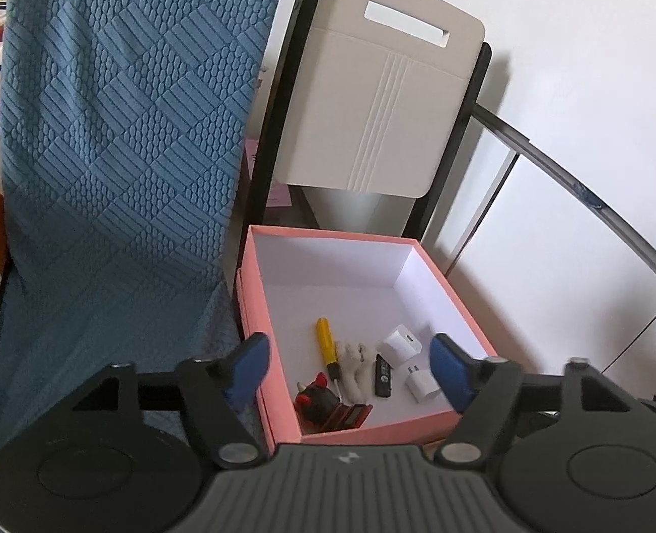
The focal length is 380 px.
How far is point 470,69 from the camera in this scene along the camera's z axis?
550 millimetres

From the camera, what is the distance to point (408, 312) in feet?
2.194

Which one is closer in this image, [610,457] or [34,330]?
[610,457]

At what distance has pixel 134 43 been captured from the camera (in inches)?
14.14

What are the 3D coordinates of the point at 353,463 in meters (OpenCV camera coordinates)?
(0.004, 0.034, 0.059)

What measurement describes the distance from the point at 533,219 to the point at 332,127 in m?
0.370

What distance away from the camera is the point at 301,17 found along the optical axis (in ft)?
1.391

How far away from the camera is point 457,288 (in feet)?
2.415

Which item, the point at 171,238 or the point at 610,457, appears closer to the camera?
the point at 610,457

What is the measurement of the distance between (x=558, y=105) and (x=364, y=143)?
34.0 cm

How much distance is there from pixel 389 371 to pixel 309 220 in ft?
2.984

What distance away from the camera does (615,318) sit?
0.447m

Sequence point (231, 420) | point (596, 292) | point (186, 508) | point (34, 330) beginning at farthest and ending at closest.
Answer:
point (596, 292)
point (34, 330)
point (231, 420)
point (186, 508)

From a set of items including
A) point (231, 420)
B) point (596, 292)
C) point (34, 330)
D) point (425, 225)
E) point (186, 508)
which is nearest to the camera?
point (186, 508)

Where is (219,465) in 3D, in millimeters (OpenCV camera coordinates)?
(-19, 35, 58)

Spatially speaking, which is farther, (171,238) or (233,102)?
(171,238)

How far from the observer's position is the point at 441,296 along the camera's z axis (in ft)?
1.916

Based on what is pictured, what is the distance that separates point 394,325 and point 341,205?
0.668 m

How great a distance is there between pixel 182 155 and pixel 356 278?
37.5cm

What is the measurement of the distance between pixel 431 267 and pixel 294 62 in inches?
15.40

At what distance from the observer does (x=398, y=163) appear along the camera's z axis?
62.2 centimetres

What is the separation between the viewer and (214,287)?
60.7 cm

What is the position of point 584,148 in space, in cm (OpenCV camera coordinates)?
(40.1, -18.3, 47.5)
